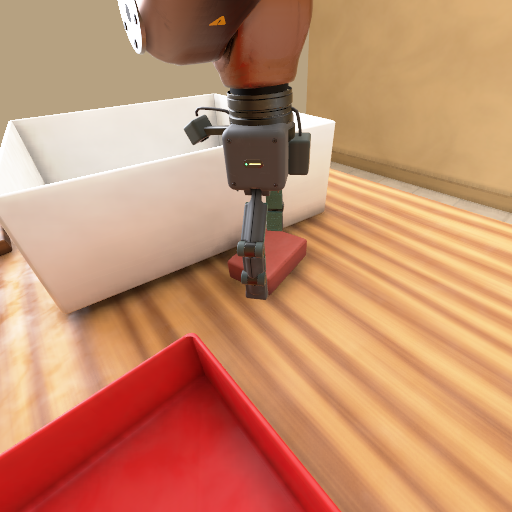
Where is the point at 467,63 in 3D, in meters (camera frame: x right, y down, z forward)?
(1.325, -1.206, 1.756)

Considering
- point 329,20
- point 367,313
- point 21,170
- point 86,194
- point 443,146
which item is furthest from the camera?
point 329,20

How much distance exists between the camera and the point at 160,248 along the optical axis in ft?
1.550

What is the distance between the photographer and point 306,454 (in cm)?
29.1

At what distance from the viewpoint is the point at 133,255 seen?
452 millimetres

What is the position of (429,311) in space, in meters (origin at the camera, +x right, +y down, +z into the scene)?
(0.261, 0.084, 0.422)

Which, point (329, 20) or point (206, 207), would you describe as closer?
point (206, 207)

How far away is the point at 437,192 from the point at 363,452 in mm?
2396

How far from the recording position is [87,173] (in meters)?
0.822

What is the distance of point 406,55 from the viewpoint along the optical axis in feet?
6.506

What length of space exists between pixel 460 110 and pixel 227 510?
2.467 metres

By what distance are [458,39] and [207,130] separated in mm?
2280

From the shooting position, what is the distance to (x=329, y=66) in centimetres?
245.1

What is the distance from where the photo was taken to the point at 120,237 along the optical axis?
0.425 metres

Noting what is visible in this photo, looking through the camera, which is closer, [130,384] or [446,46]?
[130,384]

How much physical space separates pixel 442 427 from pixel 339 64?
110.14 inches

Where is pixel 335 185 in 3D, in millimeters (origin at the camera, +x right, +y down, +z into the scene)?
(220, -195, 776)

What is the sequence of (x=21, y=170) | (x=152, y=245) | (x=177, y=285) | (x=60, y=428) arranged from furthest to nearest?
(x=21, y=170)
(x=177, y=285)
(x=152, y=245)
(x=60, y=428)

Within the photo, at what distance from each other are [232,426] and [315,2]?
120.66 inches

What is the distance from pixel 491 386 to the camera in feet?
1.088

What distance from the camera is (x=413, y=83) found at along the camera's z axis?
79.72 inches

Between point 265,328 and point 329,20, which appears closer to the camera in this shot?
point 265,328

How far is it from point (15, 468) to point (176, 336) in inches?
8.17
